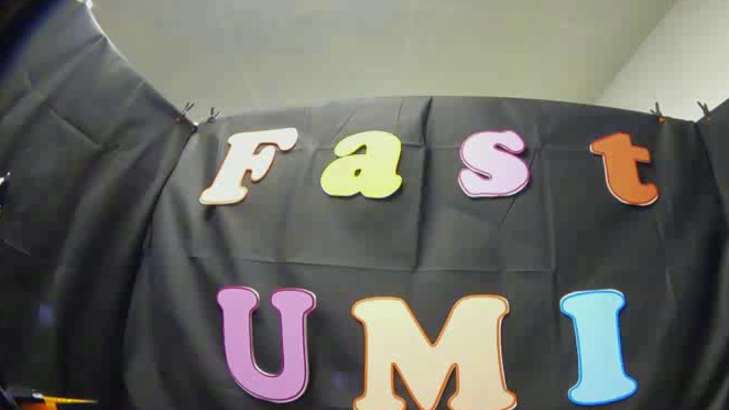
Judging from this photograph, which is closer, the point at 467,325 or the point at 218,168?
the point at 467,325

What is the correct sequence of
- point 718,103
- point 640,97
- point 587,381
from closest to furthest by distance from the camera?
point 587,381 < point 718,103 < point 640,97

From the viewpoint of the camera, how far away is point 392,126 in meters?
0.926

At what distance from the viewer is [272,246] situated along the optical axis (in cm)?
81.7

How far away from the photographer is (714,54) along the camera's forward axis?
0.698 meters

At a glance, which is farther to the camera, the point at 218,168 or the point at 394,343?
the point at 218,168

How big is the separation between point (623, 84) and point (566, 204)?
1.185 metres

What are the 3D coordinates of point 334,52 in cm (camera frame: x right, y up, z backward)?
(-22.6, 89.3, -169.1)

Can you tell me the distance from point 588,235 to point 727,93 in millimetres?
840

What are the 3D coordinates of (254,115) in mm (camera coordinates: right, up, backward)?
(-374, 331, -1078)

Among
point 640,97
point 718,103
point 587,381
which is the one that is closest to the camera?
point 587,381

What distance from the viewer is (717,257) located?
0.581 m

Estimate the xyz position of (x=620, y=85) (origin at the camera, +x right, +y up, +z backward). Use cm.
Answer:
(118.2, 76.6, -134.2)

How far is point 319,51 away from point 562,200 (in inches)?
59.09

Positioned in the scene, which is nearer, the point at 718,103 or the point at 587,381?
the point at 587,381

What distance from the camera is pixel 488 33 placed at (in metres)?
1.459

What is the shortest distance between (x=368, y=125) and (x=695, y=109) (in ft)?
3.714

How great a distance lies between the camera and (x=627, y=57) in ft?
4.284

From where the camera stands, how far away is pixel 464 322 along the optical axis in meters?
0.666

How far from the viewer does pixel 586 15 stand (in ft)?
3.939

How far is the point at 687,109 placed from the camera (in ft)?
2.782

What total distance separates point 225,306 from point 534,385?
0.722 metres

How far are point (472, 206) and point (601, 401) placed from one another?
0.596 metres
